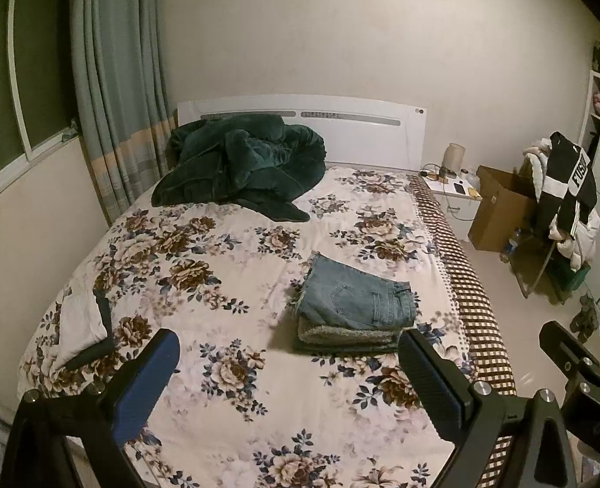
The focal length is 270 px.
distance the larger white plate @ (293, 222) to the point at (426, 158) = larger white plate not visible
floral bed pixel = (241, 393)
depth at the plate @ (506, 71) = no plate in view
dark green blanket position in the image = (241, 165)
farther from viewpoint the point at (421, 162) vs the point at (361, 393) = the point at (421, 162)
